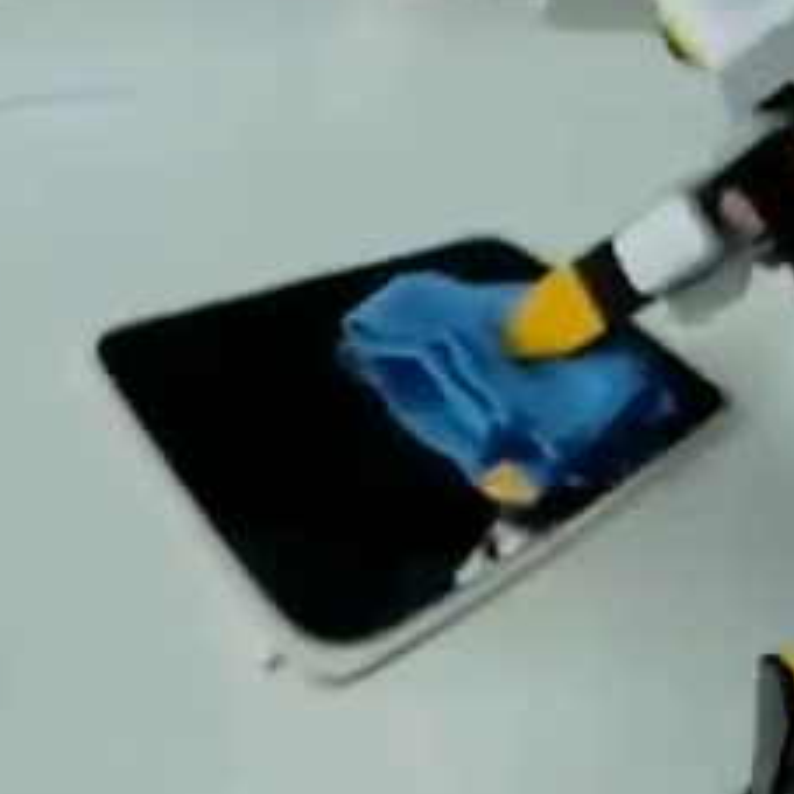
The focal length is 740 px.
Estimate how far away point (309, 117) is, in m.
0.544
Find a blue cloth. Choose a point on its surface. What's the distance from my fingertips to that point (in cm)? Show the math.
Where the fingertips would meet: pixel (298, 619), depth ~ 12.4 cm
Blue cloth: pixel (428, 344), depth ~ 27.7 cm
Forward = object depth - fingertip depth = 27.7 - 12.4 = 15.3 cm
Right of the fingertips ~ 4.6 cm
Down from the fingertips ~ -4.6 cm
Straight-line distance = sqrt(forward**2 + right**2 + down**2) = sqrt(15.3**2 + 4.6**2 + (-4.6)**2) = 16.6 cm
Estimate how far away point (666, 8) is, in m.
0.213
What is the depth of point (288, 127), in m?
0.517
